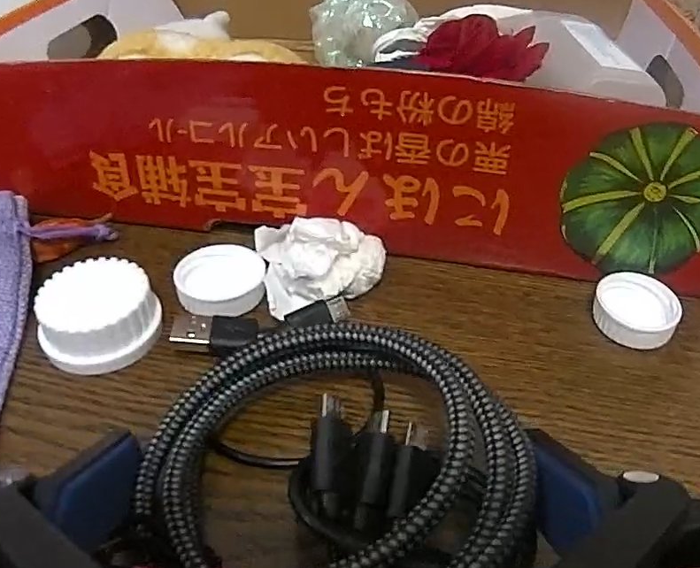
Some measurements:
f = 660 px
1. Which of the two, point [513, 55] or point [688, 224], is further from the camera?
Point [513, 55] lies farther out.
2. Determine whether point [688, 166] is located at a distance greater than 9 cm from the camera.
Yes
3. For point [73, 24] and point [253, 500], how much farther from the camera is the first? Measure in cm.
By about 16.8 cm.
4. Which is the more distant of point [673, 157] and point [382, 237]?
Point [382, 237] is farther.
